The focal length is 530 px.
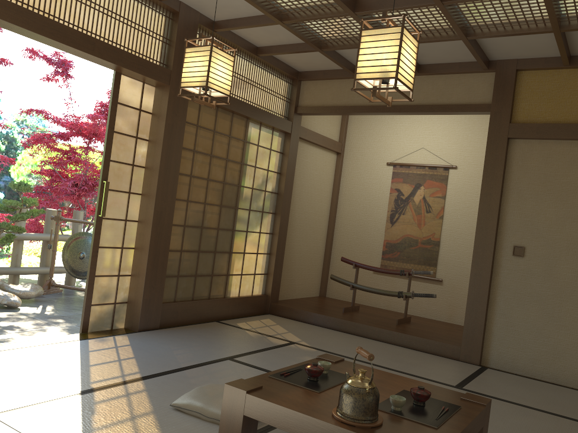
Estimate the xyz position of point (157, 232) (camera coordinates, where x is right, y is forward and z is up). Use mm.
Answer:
(-1192, 4782, -146)

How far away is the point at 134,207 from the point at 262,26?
2032mm

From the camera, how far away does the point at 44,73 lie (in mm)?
10076

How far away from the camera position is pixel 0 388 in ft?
9.73

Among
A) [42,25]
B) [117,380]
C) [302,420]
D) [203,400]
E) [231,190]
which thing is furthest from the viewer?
[231,190]

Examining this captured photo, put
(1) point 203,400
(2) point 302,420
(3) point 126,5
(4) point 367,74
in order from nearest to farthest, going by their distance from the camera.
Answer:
(2) point 302,420
(4) point 367,74
(1) point 203,400
(3) point 126,5

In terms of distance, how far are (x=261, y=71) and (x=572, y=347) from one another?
165 inches

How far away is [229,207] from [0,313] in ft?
8.14

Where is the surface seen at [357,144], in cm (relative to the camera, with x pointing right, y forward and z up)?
(98, 755, 104)

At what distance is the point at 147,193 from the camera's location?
15.7 feet

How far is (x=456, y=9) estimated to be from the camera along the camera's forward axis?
4196 millimetres

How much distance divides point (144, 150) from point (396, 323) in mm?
3361

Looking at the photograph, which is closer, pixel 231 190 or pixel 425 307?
pixel 231 190

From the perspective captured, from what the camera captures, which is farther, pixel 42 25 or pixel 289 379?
pixel 42 25

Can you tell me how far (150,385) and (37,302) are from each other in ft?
10.5

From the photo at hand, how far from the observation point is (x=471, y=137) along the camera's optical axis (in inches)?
263

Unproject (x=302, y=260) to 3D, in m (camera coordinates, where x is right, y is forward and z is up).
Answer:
(0.18, 7.10, -0.59)

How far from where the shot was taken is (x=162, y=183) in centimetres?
476

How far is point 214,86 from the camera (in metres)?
3.10

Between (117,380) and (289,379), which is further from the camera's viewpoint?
(117,380)

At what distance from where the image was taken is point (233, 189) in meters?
5.77

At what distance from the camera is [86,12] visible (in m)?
4.06

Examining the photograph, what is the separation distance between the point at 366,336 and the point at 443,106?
2.59 metres
